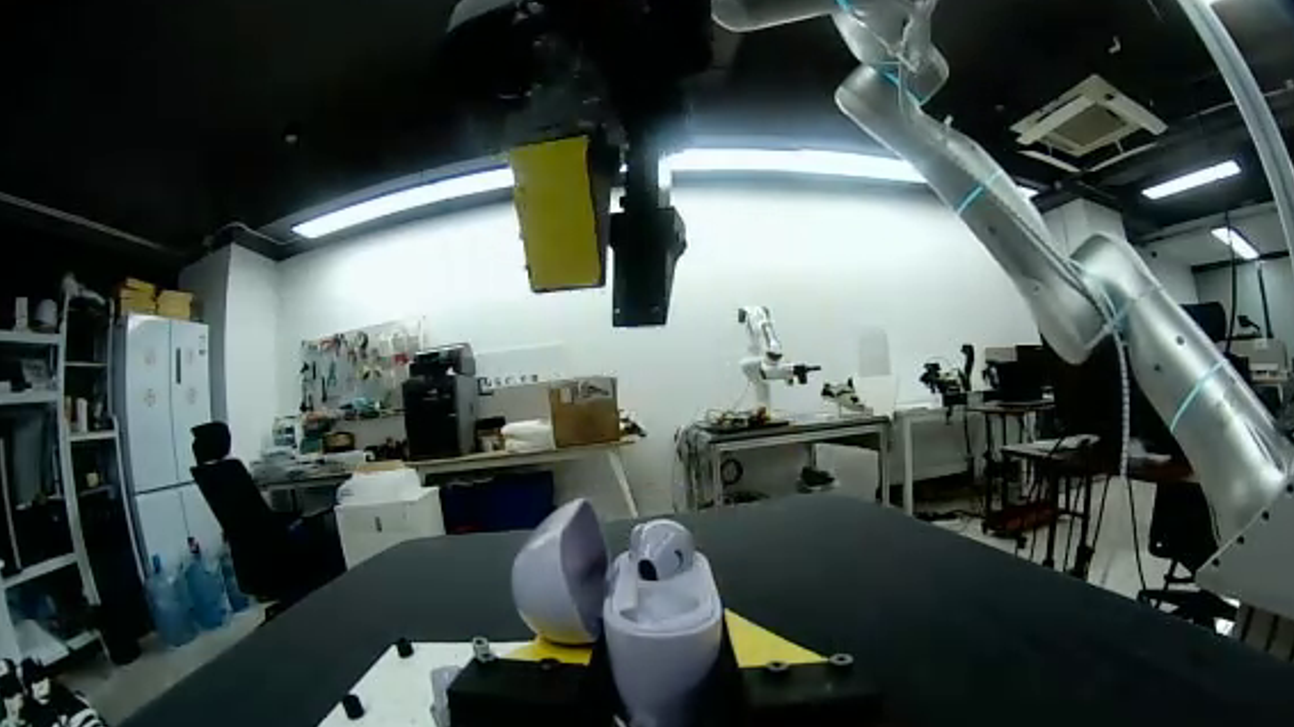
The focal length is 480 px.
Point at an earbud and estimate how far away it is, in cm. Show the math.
Pixel: (659, 540)
Edges: (635, 558), (690, 537)
Apparent span = sqrt((690 - 635)^2 + (558 - 537)^2) = 59 px
Physical span: about 1.4 cm
Depth = focal length * physical span / apparent span = 480 * 1.4 / 59 = 11.4 cm
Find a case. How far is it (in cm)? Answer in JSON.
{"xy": [659, 643], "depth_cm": 8.6}
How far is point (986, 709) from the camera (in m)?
0.171
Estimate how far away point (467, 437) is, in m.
2.621
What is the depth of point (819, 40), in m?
2.138
